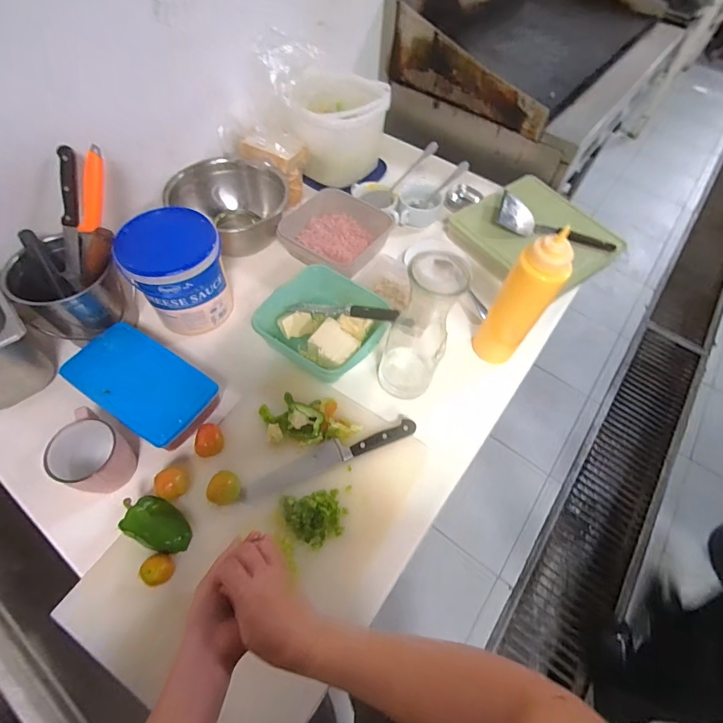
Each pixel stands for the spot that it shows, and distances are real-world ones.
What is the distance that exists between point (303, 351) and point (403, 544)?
37.7cm

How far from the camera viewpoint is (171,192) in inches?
32.39

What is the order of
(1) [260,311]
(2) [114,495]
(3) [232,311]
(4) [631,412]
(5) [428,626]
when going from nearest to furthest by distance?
1. (2) [114,495]
2. (1) [260,311]
3. (3) [232,311]
4. (5) [428,626]
5. (4) [631,412]

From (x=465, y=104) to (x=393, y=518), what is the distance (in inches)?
44.07

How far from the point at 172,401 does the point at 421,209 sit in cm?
71.3

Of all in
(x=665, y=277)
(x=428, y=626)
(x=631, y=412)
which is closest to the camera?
(x=428, y=626)

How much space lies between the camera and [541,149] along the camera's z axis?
1.070 m

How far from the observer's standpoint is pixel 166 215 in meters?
0.666

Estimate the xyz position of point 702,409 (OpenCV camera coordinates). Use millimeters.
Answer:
(1468, 205, 1706)

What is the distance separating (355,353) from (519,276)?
290 mm

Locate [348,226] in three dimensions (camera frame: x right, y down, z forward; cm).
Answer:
(-3.0, -31.3, 91.8)

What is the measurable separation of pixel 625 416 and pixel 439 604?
1.165 meters

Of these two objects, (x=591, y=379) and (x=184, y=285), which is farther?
(x=591, y=379)

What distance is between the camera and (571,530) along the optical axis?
61.26 inches

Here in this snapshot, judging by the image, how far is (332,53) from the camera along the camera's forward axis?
1011mm

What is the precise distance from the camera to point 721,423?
1678 mm

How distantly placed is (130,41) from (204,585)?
92.1 cm

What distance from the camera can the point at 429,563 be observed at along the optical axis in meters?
1.275

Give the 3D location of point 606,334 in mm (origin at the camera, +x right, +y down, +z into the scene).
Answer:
(1101, -121, 1783)

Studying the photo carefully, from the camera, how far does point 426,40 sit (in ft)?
3.512

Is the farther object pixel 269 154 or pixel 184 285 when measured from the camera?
pixel 269 154

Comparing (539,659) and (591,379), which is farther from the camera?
(591,379)

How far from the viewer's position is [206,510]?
57.5 centimetres
